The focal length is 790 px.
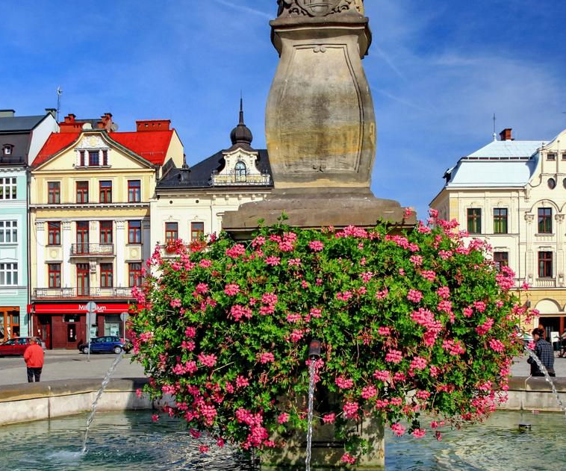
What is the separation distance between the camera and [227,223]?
25.6 ft

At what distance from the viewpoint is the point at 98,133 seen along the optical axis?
186ft

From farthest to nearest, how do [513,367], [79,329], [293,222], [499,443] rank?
[79,329], [513,367], [499,443], [293,222]

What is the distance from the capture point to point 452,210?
178 ft

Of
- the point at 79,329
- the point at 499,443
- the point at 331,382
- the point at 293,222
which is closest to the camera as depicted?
the point at 331,382

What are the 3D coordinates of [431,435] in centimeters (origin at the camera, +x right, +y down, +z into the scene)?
(186, 252, 984)

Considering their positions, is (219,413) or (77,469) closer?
(219,413)

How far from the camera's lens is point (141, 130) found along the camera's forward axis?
63084 mm

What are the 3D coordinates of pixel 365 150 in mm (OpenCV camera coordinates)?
(892, -919, 8537)

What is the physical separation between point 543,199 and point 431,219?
48867 millimetres

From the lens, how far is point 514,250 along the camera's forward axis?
5399cm

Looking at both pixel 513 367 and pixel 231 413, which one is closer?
pixel 231 413

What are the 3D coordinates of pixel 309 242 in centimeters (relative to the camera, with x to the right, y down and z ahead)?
(23, 6, 674)

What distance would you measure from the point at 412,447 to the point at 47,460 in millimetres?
4077

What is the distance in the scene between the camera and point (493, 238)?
53968mm

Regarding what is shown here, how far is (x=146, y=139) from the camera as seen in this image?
6111 centimetres

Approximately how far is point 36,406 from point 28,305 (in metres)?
47.4

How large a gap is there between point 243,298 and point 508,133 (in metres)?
56.8

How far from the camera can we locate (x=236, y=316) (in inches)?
250

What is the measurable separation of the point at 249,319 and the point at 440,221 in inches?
93.3

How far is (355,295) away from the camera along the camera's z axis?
249 inches

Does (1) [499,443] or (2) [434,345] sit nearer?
(2) [434,345]

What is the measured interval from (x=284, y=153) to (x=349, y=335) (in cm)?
285
